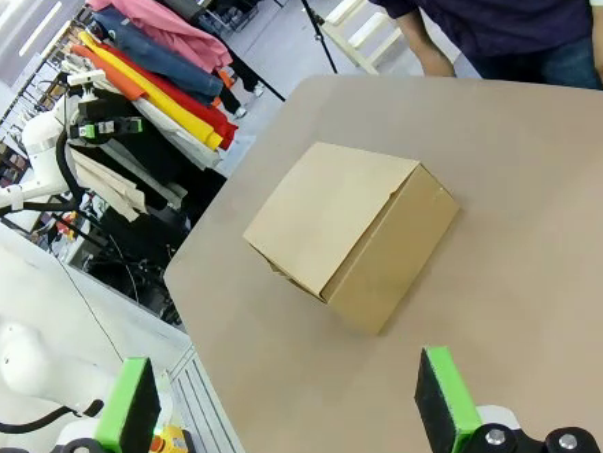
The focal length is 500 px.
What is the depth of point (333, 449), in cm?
50.2
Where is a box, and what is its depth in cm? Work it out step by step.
Pixel: (355, 220)
Edges: (305, 291), (400, 158)
Size in pixels = √((400 − 305)² + (291 − 158)²) = 163 px
True size ≈ 18.2 cm
Depth = focal length × true size / size in pixels = 500 × 18.2 / 163 = 55.8 cm
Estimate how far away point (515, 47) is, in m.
0.61
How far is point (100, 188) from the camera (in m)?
2.04
